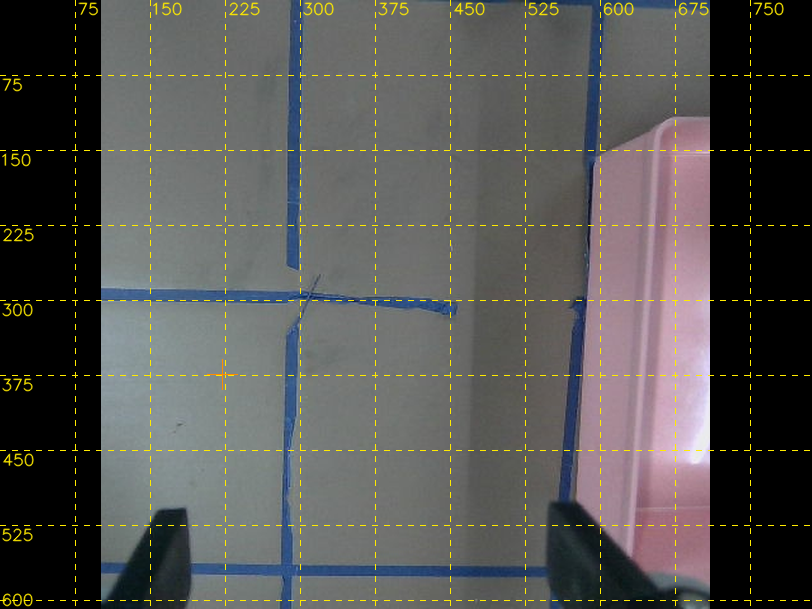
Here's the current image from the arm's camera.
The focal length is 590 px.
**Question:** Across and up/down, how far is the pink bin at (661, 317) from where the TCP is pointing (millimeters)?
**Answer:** right by 266, then up by 15

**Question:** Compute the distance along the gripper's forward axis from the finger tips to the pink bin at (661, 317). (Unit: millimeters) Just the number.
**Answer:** 330

